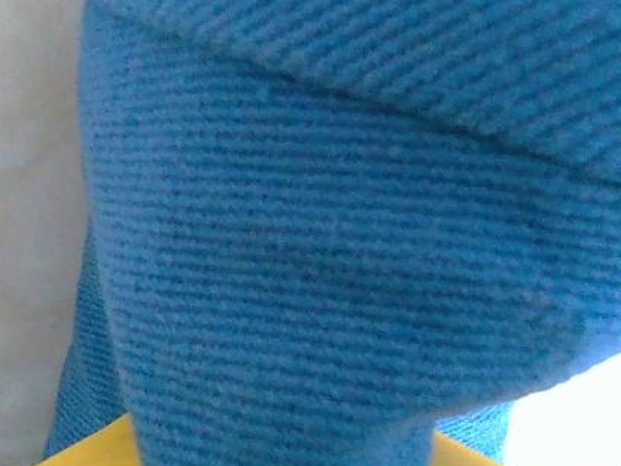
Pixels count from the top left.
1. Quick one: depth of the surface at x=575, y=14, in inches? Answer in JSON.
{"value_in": 2.0}
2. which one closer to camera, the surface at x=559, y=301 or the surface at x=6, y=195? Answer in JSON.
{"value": "surface at x=559, y=301"}
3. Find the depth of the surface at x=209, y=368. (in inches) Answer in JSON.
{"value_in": 2.2}
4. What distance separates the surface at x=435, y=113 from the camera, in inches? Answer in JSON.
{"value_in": 2.0}
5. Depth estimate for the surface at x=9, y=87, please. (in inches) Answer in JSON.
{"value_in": 4.1}
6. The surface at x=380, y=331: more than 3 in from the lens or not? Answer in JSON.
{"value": false}
